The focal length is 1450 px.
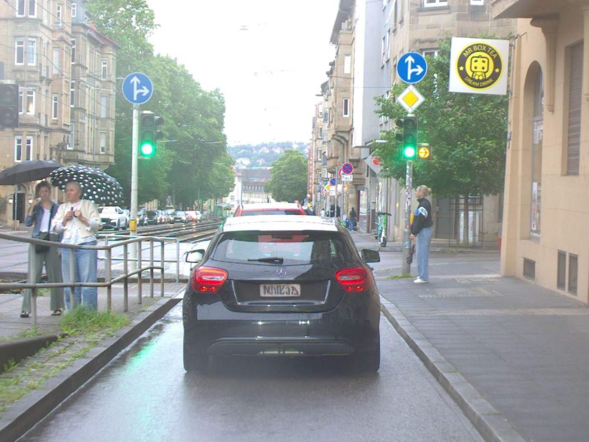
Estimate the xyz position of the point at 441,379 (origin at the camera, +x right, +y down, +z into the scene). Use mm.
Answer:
(1318, 1413, 13004)

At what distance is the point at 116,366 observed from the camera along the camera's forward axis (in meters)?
13.6

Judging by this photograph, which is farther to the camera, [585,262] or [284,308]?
[585,262]

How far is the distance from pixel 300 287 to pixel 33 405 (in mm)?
3021

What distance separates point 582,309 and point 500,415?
9.66 m

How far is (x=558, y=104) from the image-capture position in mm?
23150

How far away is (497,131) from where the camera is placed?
4556cm

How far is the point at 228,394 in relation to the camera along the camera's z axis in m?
12.2

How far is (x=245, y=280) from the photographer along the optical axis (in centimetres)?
1239

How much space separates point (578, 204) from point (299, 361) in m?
10.4

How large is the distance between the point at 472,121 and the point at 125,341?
31.6 metres

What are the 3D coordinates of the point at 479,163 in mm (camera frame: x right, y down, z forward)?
(5836, -1799, 45628)

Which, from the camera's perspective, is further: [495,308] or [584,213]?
[584,213]

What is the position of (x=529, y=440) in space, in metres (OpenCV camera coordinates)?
(1.45, 1.35, 8.93)

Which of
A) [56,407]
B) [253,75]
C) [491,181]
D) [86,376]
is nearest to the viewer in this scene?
[56,407]

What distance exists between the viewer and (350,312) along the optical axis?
40.5 feet

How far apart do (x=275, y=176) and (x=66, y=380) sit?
2.44m

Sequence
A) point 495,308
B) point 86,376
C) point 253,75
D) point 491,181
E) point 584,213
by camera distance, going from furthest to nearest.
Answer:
1. point 491,181
2. point 253,75
3. point 584,213
4. point 495,308
5. point 86,376

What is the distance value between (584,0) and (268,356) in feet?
31.3

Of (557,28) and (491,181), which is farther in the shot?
(491,181)

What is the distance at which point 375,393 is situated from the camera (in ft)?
38.8

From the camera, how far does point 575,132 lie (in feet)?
72.6

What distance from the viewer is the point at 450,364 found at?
12919mm
